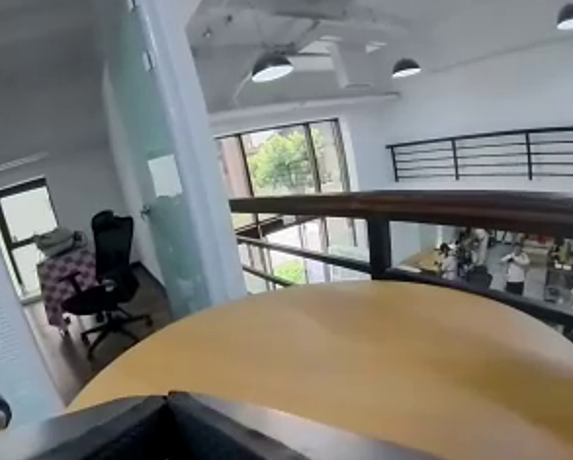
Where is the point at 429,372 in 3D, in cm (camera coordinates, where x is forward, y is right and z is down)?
(50.0, 26.1, 23.8)

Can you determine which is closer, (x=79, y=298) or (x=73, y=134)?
(x=79, y=298)

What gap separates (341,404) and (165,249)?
168.3 cm

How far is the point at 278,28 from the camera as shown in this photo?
4.485m

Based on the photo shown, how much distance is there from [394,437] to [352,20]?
6251 mm

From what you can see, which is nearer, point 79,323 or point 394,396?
point 394,396

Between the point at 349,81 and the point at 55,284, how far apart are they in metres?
4.538

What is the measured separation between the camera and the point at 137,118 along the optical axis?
62.56 inches

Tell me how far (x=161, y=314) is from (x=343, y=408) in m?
2.480

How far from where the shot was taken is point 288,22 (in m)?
4.440

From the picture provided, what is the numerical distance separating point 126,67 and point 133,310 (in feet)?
7.435

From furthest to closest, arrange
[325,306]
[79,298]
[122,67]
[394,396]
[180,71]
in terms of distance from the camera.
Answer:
[79,298] > [122,67] > [180,71] > [325,306] > [394,396]

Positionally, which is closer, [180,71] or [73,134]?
[180,71]

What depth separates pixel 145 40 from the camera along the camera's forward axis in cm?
116.1

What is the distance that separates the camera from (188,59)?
4.125ft

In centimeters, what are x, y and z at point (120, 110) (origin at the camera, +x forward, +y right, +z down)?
(185.9, -117.0, -92.5)

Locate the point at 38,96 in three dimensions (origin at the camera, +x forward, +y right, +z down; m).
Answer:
(2.686, -3.022, -1.835)

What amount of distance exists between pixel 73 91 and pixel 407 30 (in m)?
6.711

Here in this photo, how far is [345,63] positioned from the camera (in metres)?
4.170

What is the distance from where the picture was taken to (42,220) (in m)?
3.104

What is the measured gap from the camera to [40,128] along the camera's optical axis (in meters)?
2.786

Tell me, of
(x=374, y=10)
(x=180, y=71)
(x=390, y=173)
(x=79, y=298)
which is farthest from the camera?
(x=390, y=173)

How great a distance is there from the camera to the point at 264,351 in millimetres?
629
